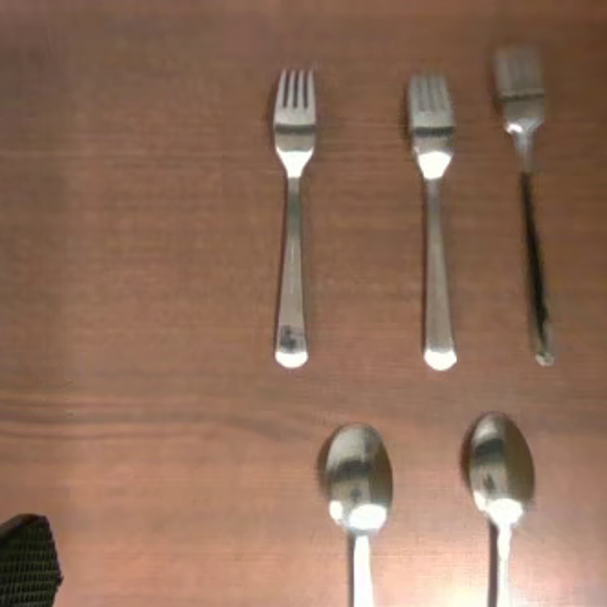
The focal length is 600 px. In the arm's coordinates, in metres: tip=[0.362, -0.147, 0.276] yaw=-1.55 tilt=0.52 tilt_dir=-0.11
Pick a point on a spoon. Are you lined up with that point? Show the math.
Spoon: at (358, 470)
Going straight down, the gripper lands at: (304, 422)
Offset right in the image ≈ 0.034 m
Offset up in the image ≈ -0.030 m
Image right, in the arm's axes = (cos(yaw), sin(yaw)) = (cos(-1.55), sin(-1.55)) = (0.021, -1.000)
Image up, in the arm's axes = (-sin(yaw), cos(yaw)) = (1.000, 0.021)
Move = offset right · image right + offset up · image up = 0.034 · (0.021, -1.000) + (-0.030) · (1.000, 0.021) = (-0.029, -0.035) m
Target = tip + move = (0.362, -0.147) + (-0.029, -0.035) = (0.333, -0.182) m
Length of the move = √((-0.029)² + (-0.035)²) = 0.045 m
Lined up (within 0.02 m)? 0.045 ≥ 0.02, so no
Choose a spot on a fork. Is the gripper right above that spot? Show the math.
Fork: at (296, 81)
Going straight down, the gripper lands at: (304, 422)
Offset right in the image ≈ -0.007 m
Offset up in the image ≈ 0.222 m
Image right, in the arm's axes = (cos(yaw), sin(yaw)) = (cos(-1.55), sin(-1.55)) = (0.021, -1.000)
Image up, in the arm's axes = (-sin(yaw), cos(yaw)) = (1.000, 0.021)
Move = offset right · image right + offset up · image up = -0.007 · (0.021, -1.000) + 0.222 · (1.000, 0.021) = (0.222, 0.012) m
Target = tip + move = (0.362, -0.147) + (0.222, 0.012) = (0.584, -0.135) m
Length of the move = √(0.222² + 0.012²) = 0.222 m
Lined up (within 0.02 m)? 0.222 ≥ 0.02, so no
